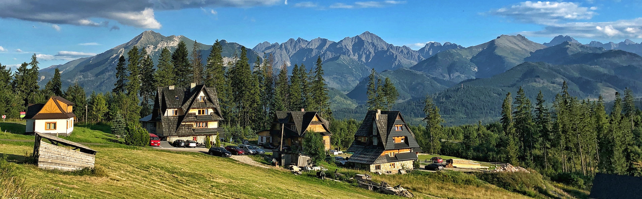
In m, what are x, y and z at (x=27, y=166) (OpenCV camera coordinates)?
(-18.92, 4.33, 24.75)

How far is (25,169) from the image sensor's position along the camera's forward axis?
932 inches

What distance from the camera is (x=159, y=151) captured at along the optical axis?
150 ft

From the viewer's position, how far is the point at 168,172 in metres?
30.6

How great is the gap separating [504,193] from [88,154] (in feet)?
172

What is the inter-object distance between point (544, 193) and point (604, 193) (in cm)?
808

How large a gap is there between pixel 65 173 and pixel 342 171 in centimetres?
3338

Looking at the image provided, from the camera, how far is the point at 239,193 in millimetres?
27516

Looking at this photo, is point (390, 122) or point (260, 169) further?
point (390, 122)

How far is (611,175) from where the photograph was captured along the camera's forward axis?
193 ft

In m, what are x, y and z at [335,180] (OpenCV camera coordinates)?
(1.64, 9.43, 44.69)

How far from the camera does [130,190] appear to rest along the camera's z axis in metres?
22.9

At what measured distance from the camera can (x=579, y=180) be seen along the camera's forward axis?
77312 millimetres

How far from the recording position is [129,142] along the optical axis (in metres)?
51.6

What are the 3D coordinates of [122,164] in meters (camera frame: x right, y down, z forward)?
(-15.81, 5.17, 30.52)

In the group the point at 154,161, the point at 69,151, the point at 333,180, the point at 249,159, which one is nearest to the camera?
the point at 69,151

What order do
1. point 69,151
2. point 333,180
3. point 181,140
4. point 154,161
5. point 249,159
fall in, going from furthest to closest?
point 181,140
point 249,159
point 333,180
point 154,161
point 69,151

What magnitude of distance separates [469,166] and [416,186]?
31.6 m

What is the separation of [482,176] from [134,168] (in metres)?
57.2

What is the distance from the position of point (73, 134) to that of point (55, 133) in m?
3.48

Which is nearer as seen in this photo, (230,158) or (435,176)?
(230,158)

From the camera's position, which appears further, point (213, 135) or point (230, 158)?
point (213, 135)

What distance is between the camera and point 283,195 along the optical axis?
97.3 ft
